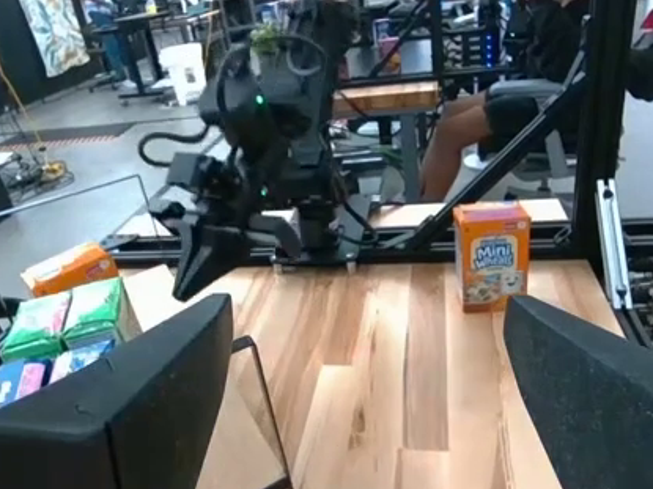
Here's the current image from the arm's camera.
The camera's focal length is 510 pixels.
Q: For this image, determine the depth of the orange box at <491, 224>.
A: 0.551m
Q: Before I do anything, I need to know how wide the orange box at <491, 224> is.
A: 0.078m
